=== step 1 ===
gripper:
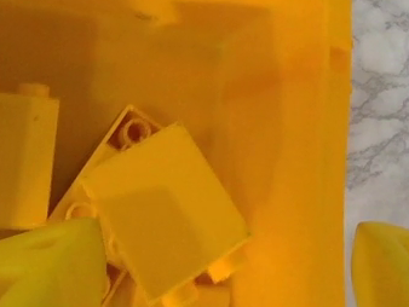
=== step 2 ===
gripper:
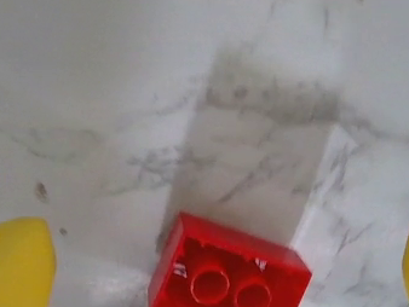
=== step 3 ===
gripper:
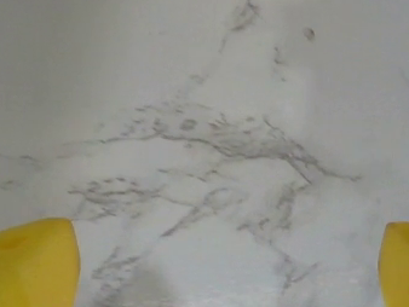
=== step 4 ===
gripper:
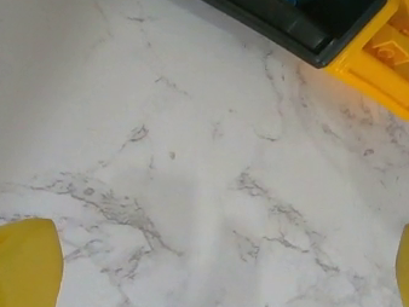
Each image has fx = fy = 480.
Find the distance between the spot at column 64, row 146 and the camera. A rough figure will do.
26 cm.
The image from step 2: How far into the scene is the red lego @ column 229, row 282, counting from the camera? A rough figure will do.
17 cm.
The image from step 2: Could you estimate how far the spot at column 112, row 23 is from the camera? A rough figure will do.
16 cm.
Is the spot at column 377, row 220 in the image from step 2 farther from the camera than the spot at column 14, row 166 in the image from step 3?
Yep.
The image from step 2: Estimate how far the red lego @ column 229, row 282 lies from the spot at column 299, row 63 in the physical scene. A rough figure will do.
8 cm.
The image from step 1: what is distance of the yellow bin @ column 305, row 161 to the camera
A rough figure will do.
13 cm.
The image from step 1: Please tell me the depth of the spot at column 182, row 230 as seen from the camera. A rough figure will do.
14 cm.
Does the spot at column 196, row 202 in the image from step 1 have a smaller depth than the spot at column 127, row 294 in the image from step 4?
Yep.
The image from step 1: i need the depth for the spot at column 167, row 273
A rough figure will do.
14 cm.
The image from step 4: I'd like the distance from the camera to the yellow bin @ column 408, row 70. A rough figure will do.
40 cm.
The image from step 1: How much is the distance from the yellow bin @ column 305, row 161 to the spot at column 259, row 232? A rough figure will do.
3 cm.
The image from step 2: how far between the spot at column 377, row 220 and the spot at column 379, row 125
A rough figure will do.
4 cm.
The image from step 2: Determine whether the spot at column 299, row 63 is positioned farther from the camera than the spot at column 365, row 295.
Nope.
